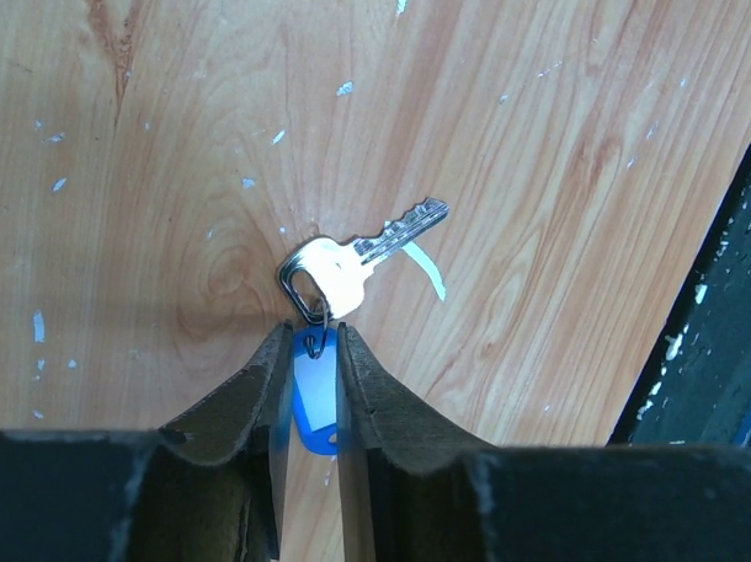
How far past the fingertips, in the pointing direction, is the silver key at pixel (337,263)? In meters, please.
0.017m

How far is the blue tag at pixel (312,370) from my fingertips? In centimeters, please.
1.7cm

